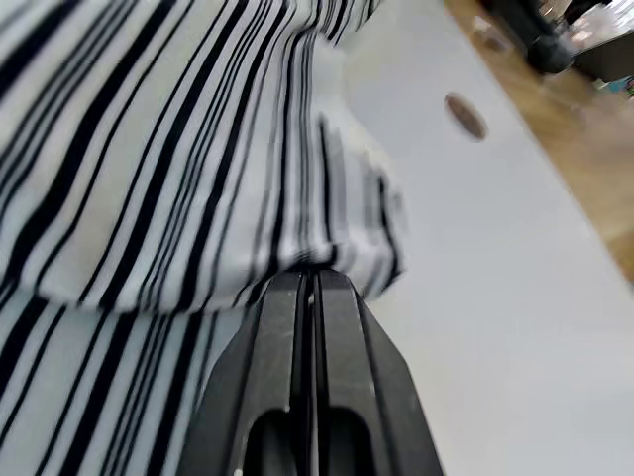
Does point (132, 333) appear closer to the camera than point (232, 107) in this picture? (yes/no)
yes

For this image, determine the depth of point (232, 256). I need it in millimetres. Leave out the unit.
97

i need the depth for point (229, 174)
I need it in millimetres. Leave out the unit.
115

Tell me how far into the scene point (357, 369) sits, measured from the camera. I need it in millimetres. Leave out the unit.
61

